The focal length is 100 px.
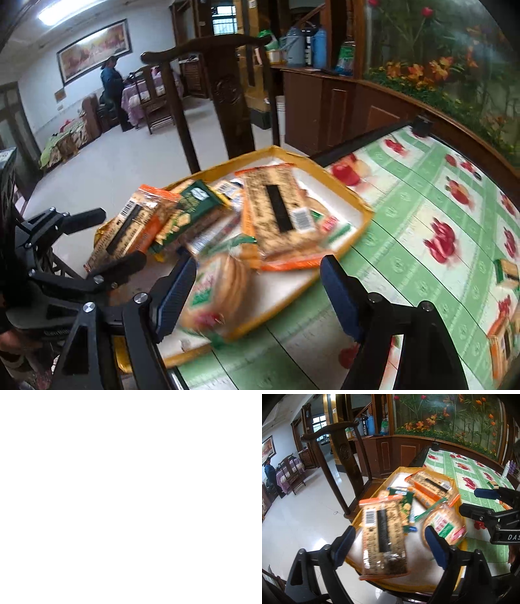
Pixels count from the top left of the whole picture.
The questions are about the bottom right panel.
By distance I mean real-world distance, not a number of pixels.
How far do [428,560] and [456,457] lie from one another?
69.1 cm

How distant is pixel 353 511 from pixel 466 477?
64.2 cm

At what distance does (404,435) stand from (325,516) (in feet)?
5.197

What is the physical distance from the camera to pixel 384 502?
148 mm

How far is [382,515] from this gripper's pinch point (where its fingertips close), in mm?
18

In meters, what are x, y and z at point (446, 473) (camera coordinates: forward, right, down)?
(0.365, 0.246, -0.117)

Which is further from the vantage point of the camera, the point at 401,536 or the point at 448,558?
the point at 401,536

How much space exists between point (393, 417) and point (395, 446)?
19.11 inches

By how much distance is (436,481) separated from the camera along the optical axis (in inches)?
8.34

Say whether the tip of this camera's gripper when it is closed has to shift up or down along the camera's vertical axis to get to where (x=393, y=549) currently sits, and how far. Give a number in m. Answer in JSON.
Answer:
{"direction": "down", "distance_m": 0.023}

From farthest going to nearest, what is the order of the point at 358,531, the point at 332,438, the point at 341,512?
the point at 341,512
the point at 332,438
the point at 358,531

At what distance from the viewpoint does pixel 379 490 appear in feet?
0.707

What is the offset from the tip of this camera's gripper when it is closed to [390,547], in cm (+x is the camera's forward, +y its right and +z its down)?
(-2.2, 0.1, 2.0)

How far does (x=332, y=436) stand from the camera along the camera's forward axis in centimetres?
37.1

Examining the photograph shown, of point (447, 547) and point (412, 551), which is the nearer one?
point (447, 547)

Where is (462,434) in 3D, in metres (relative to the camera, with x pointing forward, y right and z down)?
(0.852, 1.002, -0.907)

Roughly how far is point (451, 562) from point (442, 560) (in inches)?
0.41

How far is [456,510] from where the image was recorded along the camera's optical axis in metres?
0.183

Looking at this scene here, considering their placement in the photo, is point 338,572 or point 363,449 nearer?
point 363,449

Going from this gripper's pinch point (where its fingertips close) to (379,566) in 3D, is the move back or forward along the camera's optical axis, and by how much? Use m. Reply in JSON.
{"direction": "back", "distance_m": 0.036}

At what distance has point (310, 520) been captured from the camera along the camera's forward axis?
1.118 metres

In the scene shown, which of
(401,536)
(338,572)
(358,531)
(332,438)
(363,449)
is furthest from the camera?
(338,572)

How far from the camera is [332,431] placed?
1.149 feet

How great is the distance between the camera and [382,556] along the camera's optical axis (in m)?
0.102

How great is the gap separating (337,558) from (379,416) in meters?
1.698

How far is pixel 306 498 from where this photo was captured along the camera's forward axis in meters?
1.492

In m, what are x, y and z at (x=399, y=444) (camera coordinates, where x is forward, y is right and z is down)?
(1.289, 0.138, -0.825)
